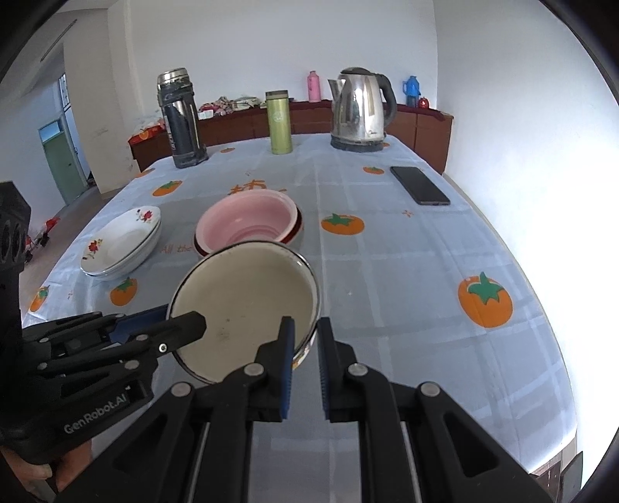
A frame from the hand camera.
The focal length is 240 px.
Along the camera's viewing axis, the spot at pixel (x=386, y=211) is 0.36 m out.
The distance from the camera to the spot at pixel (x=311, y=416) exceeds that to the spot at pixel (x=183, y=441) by 0.11 m.
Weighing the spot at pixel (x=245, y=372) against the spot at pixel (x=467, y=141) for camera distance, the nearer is the spot at pixel (x=245, y=372).
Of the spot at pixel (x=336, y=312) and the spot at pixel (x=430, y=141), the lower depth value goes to the spot at pixel (x=336, y=312).
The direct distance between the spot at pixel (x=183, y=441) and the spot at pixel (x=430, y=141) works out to 2.64 m.
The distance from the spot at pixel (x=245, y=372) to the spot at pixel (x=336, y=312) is 0.17 m.
